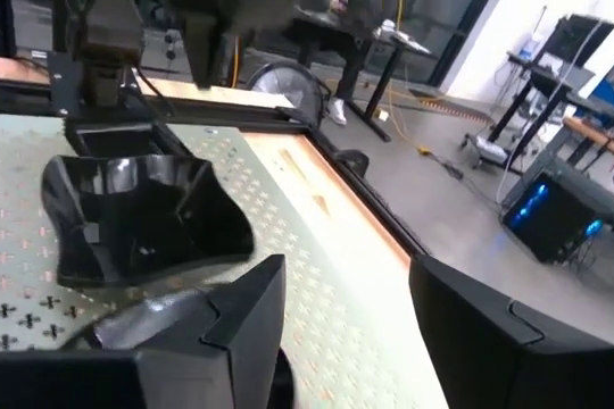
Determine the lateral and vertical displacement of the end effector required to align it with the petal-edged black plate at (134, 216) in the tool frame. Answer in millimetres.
121 left, 29 down
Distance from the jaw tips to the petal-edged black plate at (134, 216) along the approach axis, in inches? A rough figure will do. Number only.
4
